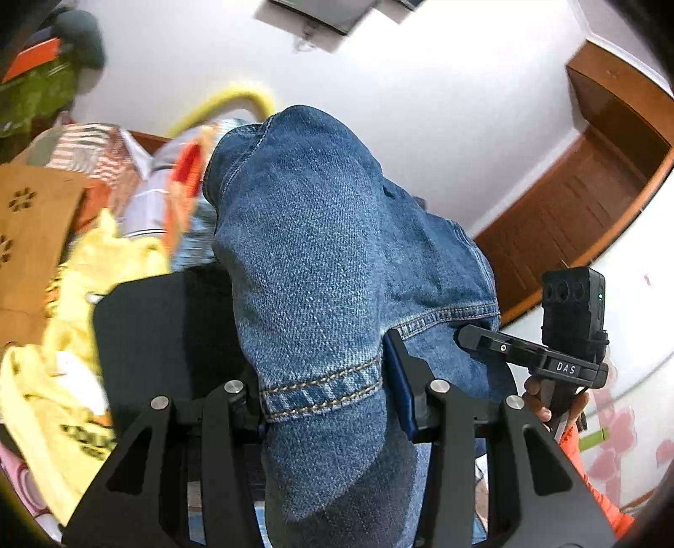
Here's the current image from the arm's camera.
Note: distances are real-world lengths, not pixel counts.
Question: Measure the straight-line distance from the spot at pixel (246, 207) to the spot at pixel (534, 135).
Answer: 2.24 m.

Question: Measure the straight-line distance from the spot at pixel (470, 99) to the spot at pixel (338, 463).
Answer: 1.71 m.

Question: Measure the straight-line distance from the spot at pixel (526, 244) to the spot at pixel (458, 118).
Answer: 1.17 m.

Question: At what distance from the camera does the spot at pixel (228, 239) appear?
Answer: 0.11 m.

